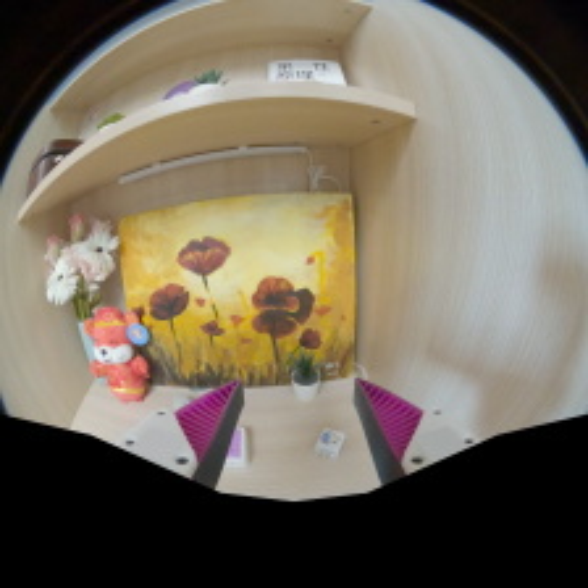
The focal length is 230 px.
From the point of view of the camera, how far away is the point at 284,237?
41.3 cm

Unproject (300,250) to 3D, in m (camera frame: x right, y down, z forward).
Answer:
(0.011, -0.079, 0.421)

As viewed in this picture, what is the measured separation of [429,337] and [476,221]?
0.149 meters

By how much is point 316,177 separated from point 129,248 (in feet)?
1.355

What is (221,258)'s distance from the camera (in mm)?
411

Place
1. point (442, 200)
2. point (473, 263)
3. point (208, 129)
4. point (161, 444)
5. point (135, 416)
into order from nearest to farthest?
point (161, 444) < point (473, 263) < point (442, 200) < point (208, 129) < point (135, 416)

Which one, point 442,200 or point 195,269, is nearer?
point 442,200

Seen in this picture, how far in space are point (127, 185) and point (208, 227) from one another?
10.16 inches

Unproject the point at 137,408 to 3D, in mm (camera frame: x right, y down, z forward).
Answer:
(-366, 269, 387)

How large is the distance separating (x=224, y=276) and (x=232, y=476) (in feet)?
1.202

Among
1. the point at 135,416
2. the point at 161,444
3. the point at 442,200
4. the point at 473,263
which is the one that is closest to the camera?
the point at 161,444

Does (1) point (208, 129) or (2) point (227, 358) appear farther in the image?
(2) point (227, 358)

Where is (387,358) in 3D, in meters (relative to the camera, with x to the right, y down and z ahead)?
(0.155, 0.109, 0.353)

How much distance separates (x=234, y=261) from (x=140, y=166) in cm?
28.8

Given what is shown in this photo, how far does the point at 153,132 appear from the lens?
18.2cm

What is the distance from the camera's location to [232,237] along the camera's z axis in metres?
0.404

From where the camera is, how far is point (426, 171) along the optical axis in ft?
0.658

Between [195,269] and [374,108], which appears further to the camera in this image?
[195,269]

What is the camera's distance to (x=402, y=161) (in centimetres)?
24.1

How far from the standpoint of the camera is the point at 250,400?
0.448m

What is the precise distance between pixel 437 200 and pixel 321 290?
28.0 cm

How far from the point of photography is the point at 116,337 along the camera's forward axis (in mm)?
367

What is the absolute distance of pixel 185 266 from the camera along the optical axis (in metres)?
0.407
